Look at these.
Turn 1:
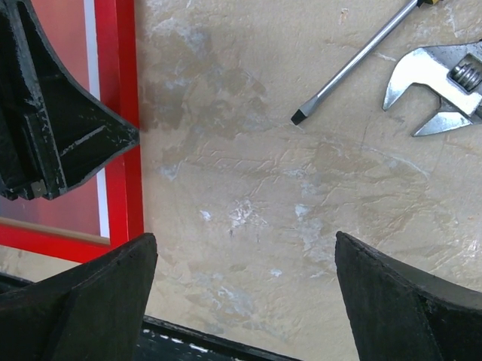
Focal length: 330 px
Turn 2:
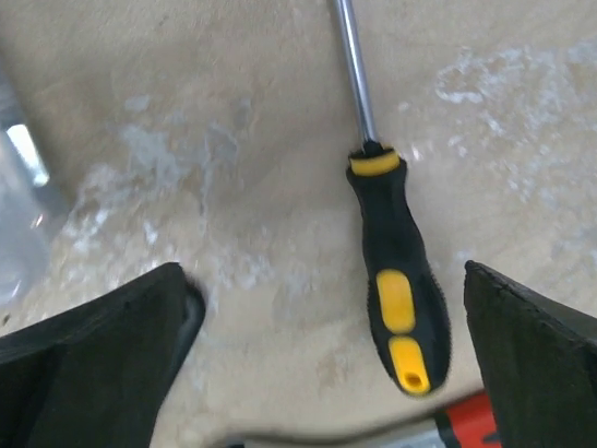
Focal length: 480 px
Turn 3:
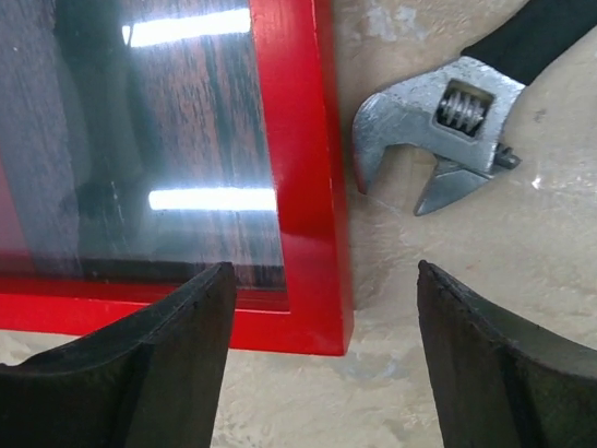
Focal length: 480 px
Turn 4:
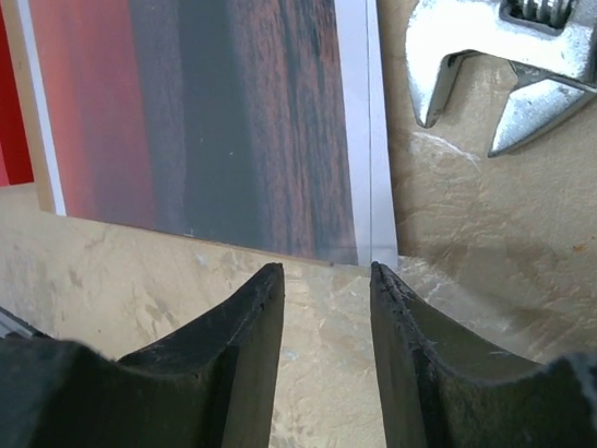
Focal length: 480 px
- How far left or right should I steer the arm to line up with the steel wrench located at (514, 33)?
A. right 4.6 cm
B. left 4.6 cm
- A
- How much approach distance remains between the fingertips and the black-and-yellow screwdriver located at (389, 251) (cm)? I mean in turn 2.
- 1.6 cm
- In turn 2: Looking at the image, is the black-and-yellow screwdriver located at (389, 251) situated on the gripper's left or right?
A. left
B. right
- B
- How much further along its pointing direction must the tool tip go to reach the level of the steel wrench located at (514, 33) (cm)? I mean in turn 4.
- 2.4 cm
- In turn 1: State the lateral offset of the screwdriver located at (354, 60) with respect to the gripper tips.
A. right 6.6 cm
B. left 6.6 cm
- A
